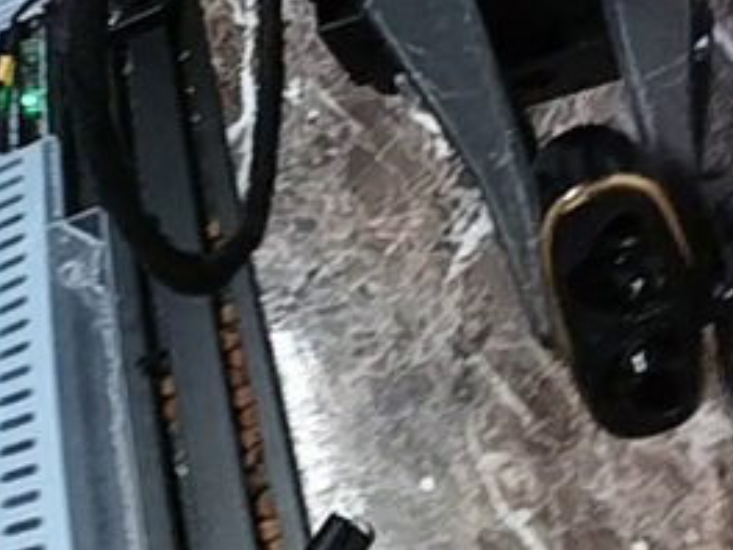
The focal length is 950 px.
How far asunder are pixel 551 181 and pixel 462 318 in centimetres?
17.2

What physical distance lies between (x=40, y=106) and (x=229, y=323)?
0.164m

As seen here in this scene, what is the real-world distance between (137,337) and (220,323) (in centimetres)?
3.4

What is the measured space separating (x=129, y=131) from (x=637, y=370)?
313 millimetres

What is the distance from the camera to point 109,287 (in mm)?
373

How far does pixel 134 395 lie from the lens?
1.145ft

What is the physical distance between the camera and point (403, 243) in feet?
1.137

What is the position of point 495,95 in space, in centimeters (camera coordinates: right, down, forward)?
(2.4, -3.3, 17.1)

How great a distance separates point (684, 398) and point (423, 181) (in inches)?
8.36

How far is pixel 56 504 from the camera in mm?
337

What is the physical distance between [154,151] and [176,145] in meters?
0.011

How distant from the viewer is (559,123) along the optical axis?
13.47 inches

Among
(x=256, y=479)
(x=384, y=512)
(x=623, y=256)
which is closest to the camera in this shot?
(x=623, y=256)

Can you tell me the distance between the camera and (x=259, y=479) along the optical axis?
1.071 feet

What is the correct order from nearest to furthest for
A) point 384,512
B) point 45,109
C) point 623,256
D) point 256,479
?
1. point 623,256
2. point 384,512
3. point 256,479
4. point 45,109

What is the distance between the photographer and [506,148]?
17.0 centimetres

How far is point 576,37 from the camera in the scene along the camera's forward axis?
212mm

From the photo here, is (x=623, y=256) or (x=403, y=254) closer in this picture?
(x=623, y=256)

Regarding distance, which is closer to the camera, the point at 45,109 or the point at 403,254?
the point at 403,254

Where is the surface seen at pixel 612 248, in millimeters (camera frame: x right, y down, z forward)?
(37, -4, 140)

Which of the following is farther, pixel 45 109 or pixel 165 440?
pixel 45 109

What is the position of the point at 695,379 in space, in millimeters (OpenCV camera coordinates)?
(54, 18, 150)

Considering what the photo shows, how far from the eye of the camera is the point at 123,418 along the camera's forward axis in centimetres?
34.6
